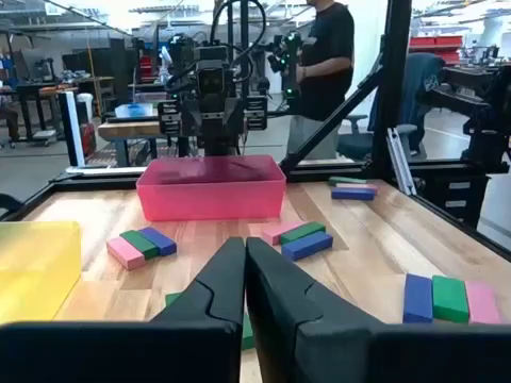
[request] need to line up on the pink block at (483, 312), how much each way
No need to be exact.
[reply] Right by 258 millimetres / down by 172 millimetres.
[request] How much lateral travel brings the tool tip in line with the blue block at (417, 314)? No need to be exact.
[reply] Right by 187 millimetres.
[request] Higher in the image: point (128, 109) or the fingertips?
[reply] Point (128, 109).
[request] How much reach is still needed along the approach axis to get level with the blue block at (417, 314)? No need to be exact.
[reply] 179 millimetres.
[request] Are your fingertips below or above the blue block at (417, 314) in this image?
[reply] Above.
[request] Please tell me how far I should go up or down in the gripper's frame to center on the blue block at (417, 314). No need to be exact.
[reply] Down by 169 millimetres.
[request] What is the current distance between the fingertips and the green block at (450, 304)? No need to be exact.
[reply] 340 millimetres.
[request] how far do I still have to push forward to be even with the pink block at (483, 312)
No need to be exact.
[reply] 186 millimetres.
